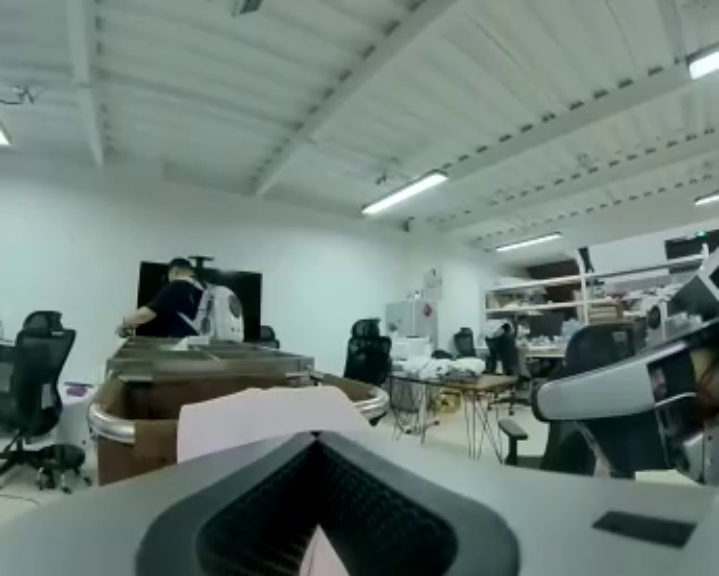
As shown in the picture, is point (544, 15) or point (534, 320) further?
point (534, 320)

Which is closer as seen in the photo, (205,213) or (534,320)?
(205,213)

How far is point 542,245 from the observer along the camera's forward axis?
5.36 meters

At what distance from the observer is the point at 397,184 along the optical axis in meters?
3.95

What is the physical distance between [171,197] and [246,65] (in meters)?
1.86

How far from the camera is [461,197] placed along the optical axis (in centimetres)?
433.9

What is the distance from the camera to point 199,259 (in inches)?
113.17

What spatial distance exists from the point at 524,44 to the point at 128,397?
2750 mm

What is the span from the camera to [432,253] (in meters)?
5.13

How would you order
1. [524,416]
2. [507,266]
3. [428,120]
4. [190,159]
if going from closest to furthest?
[428,120]
[190,159]
[524,416]
[507,266]

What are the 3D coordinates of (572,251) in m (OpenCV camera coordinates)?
(4.107, -0.659, 5.558)

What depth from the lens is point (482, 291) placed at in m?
5.42

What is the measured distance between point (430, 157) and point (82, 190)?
3774mm

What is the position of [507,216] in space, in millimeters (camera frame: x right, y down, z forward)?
(2333, -1101, 4703)

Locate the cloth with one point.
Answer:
(263, 416)

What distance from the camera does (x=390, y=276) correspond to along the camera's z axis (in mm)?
4918

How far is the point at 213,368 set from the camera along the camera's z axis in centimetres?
60.0

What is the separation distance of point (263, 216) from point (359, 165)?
133.6 cm
